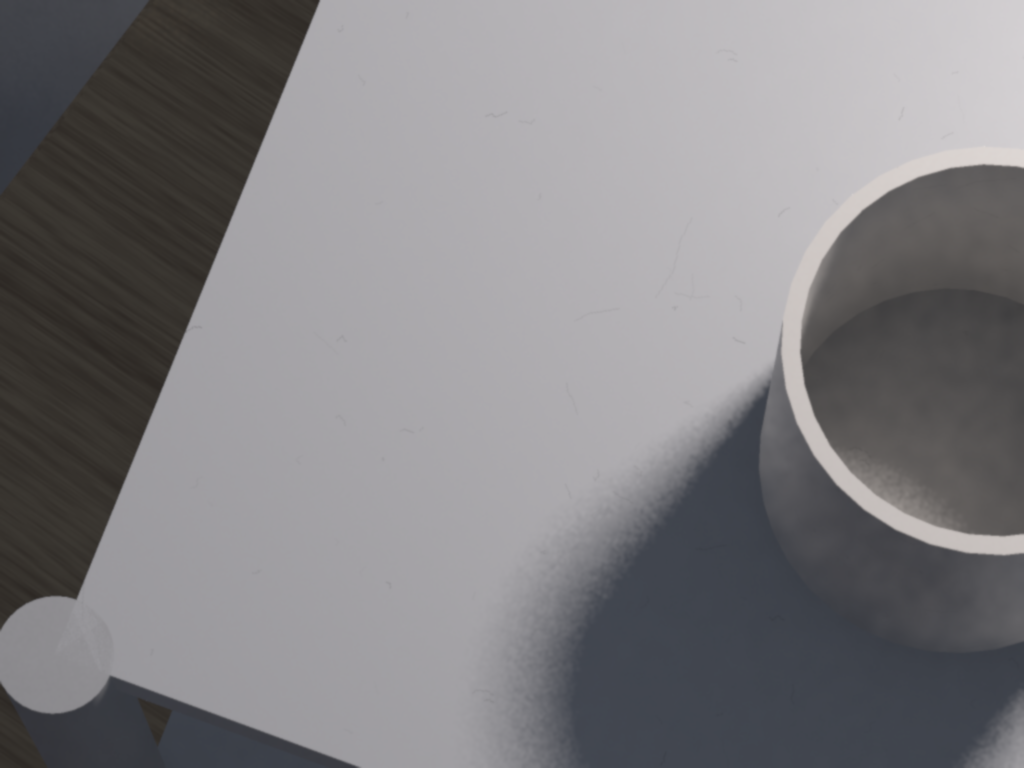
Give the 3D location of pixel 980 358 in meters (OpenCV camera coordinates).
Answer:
(0.083, -0.005, 0.818)

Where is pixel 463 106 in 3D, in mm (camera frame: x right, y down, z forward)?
(-9, -50, 835)

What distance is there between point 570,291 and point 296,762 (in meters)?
0.179

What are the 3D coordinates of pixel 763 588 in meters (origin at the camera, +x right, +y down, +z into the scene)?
(0.044, 0.036, 0.811)

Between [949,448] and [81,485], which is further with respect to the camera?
[81,485]

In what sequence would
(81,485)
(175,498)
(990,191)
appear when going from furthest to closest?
(81,485) > (175,498) > (990,191)

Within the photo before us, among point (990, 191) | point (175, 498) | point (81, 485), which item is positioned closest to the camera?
point (990, 191)

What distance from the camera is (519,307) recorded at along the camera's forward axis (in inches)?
32.49

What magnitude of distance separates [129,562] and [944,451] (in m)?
0.145

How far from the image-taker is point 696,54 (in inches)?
32.98

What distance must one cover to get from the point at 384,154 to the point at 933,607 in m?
0.135

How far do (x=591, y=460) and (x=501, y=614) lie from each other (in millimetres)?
32

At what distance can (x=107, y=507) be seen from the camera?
4.350ft

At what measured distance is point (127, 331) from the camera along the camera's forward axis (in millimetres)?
1340

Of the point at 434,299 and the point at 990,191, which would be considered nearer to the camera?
the point at 990,191

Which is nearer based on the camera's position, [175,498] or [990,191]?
[990,191]

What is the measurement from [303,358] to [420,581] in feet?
0.150

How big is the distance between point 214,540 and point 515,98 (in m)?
0.098

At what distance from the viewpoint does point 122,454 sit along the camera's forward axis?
1.330m

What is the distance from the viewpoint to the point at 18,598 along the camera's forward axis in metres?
1.319

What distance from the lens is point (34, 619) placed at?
0.810 metres

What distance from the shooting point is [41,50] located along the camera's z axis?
236.6 cm

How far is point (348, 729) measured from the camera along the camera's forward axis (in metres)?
0.805
